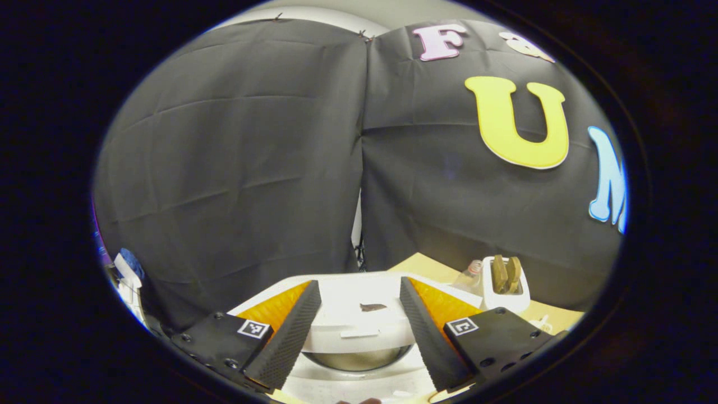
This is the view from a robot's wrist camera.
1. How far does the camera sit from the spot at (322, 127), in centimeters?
Its depth is about 51.0 centimeters.
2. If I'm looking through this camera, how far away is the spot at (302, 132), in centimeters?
The depth is 48.7 centimeters.
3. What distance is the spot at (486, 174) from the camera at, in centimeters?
Maybe 37.4 centimeters.
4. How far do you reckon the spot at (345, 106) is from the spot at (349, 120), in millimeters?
Close to 61 millimeters.
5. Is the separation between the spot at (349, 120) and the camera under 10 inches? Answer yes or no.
No
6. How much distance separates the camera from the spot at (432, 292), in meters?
The depth is 0.110 meters.
